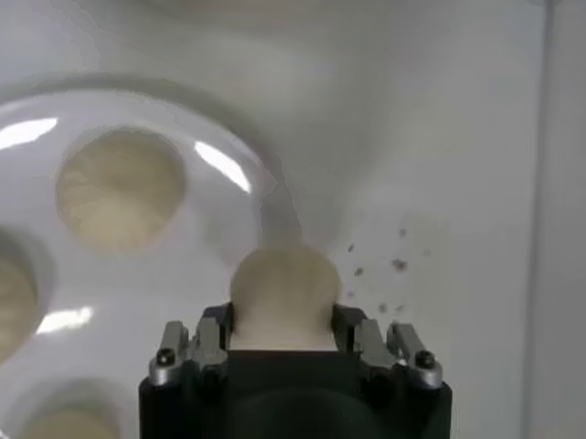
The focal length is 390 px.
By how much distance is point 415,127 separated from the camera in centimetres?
32.6

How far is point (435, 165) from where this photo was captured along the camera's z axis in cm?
33.6

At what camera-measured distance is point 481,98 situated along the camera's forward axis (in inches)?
13.51

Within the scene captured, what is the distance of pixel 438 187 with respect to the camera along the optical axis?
13.28 inches

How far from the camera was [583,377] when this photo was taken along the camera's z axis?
328 mm
